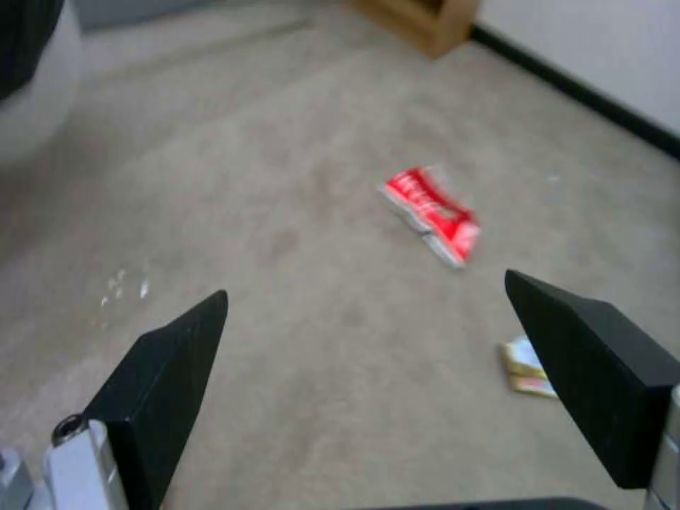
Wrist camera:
Query: I need the width of the red-and-white wrapper at pixel (432, 212). (Unit: millimetres)
Result: 73 mm
Query: How far is the red-and-white wrapper at pixel (432, 212) from the gold-and-black wrapper at pixel (528, 365) (millimetres)?
Result: 219 mm
Query: depth from camera for the gold-and-black wrapper at pixel (528, 365)
(Unit: millimetres)
Result: 453 mm
